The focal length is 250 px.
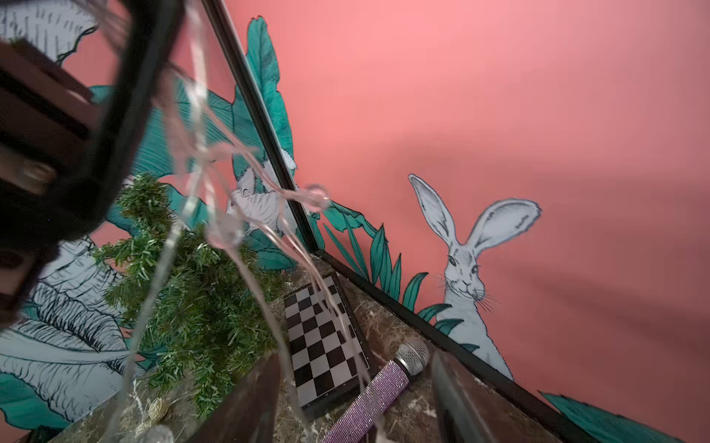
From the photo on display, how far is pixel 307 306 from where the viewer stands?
1.883 ft

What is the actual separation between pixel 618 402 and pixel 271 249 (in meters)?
0.754

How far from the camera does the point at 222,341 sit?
0.345m

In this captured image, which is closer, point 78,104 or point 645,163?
point 78,104

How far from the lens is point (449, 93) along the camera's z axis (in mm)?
267

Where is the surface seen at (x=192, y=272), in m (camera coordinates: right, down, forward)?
(-0.208, 0.055, 0.325)

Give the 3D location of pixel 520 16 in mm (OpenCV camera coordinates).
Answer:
(134, -157, 197)

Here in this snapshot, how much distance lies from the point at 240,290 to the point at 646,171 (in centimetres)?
44.1

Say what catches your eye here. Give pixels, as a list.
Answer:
- string light (225,230)

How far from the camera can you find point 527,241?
0.277m

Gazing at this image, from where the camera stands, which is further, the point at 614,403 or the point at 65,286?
the point at 65,286

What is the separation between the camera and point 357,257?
0.640 metres

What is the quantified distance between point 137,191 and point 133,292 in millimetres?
116

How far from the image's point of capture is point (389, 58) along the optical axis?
0.303 m

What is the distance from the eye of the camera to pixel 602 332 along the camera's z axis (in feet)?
0.847

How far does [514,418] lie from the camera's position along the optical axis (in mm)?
342

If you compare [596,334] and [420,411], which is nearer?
[596,334]

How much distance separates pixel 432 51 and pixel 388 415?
1.522 ft
